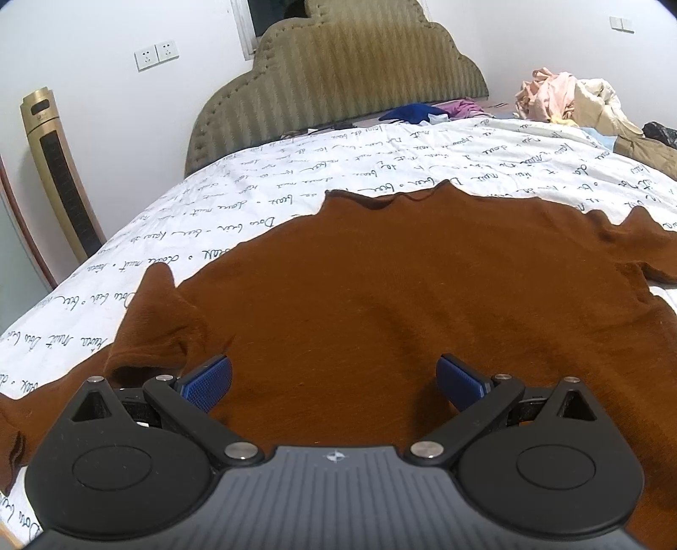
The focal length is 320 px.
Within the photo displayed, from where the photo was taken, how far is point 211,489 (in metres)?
0.046

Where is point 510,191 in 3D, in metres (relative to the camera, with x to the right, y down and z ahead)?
(0.233, -0.119, 0.361)

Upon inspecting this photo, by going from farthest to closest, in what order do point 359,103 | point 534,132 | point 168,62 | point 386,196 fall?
point 359,103
point 168,62
point 534,132
point 386,196

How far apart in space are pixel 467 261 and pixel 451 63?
6.692 ft

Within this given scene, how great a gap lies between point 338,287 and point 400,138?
0.501 metres

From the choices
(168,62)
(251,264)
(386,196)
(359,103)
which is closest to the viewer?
(251,264)

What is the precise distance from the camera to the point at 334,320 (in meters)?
0.217

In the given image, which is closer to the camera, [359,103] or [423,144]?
[423,144]

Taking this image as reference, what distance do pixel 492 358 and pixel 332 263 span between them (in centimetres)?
15.8

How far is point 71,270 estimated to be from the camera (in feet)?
3.064

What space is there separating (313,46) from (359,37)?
27.3 cm

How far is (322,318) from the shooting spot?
22.0cm

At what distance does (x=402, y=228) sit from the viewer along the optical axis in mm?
310

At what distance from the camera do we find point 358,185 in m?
0.443

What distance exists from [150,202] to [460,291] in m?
1.222

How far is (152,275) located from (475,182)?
1.345ft

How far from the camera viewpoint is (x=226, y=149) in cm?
112.4

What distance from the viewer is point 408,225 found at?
0.315 metres

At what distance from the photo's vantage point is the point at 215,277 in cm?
29.1

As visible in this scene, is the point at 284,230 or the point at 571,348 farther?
the point at 284,230

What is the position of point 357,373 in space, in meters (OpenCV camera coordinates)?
(0.013, 0.053, 0.177)

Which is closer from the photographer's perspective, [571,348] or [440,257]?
[571,348]

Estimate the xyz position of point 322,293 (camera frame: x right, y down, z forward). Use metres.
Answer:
(-0.010, 0.010, 0.244)
